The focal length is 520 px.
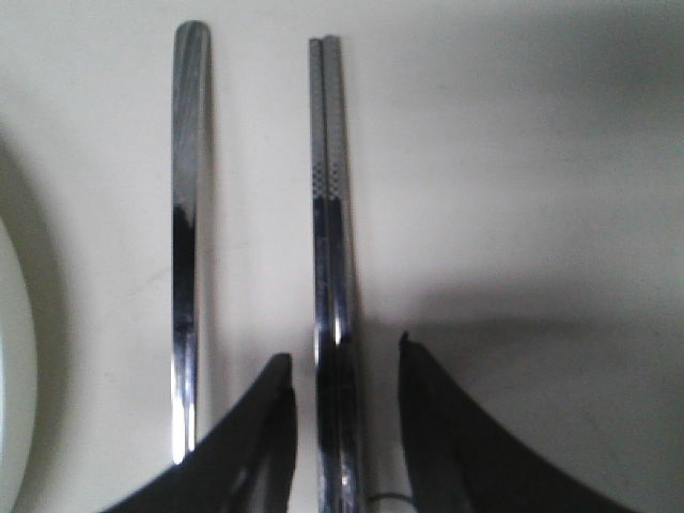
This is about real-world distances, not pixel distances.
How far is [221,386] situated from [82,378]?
0.043m

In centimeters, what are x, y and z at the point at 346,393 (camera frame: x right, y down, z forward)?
(0.2, 3.6, 12.8)

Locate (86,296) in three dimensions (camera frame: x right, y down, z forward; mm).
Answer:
(-72, 15, 151)

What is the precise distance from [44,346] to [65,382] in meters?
0.012

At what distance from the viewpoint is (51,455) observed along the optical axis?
0.154 m

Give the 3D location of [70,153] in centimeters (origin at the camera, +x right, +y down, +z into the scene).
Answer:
(-7.7, -2.6, 15.3)

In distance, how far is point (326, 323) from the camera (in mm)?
131

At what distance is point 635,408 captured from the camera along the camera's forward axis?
11.5 centimetres

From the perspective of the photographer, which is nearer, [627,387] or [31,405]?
[627,387]

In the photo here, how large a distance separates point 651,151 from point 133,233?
0.427ft

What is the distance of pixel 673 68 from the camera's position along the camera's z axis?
113mm

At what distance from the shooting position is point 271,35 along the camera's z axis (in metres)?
0.137

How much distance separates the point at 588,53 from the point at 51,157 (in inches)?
5.68

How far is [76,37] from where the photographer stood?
152 millimetres

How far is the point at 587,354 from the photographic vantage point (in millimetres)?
117

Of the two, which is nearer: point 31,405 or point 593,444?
point 593,444

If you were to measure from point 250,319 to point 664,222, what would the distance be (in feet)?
0.325

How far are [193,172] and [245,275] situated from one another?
0.102 ft

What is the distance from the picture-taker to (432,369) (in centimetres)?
10.0

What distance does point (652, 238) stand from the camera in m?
0.114

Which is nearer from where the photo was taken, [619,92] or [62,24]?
[619,92]
